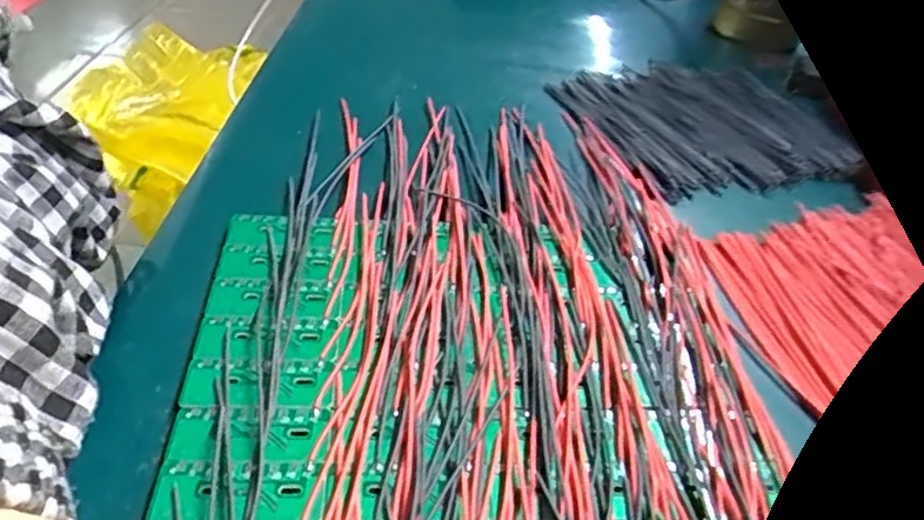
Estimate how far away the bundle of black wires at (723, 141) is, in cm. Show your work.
Edges: (544, 86), (862, 157)
Physical size ≈ 18.0 cm
Apparent size = √((862 − 544)² + (157 − 86)²) = 326 px
Focal length ≈ 710 px
Depth = focal length × physical size / apparent size = 710 × 18.0 / 326 = 39.2 cm
